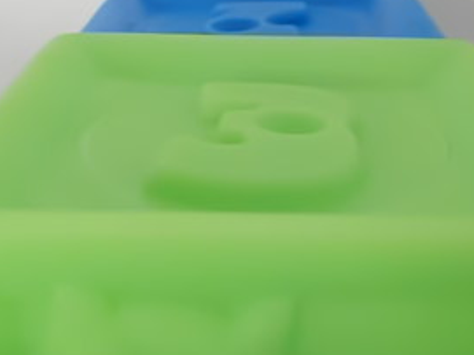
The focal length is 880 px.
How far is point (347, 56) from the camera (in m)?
0.107
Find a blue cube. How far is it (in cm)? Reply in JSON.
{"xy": [380, 6], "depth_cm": 15.3}
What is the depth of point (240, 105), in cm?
9.3
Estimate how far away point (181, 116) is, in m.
0.091
